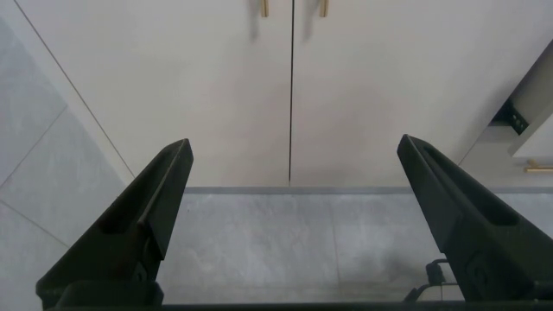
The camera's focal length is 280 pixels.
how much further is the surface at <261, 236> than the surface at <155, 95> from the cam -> 0.234 metres
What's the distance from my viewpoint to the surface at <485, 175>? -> 0.662 metres
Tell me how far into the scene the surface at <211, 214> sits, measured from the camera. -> 0.756 metres
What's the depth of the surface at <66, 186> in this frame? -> 0.517 metres
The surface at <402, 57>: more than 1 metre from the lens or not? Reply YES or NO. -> NO
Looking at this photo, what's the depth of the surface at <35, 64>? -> 0.441 metres
